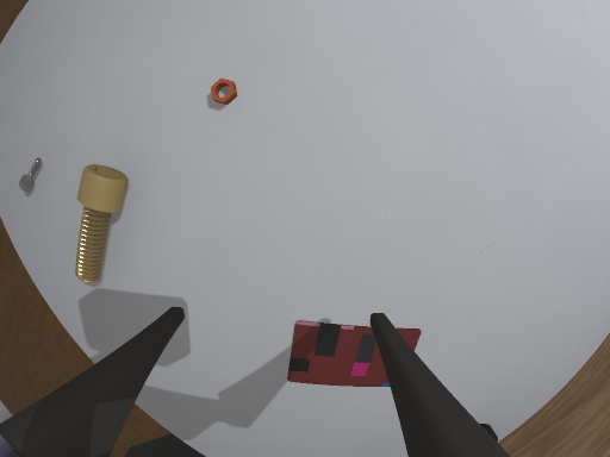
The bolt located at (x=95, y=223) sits 13.0 centimeters from the camera.
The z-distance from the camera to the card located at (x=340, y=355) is 16.7 centimeters.
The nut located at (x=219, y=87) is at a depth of 13.2 centimeters.
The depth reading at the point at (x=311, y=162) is 14.3 centimeters.
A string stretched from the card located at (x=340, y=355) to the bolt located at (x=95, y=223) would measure 17.7 centimeters.
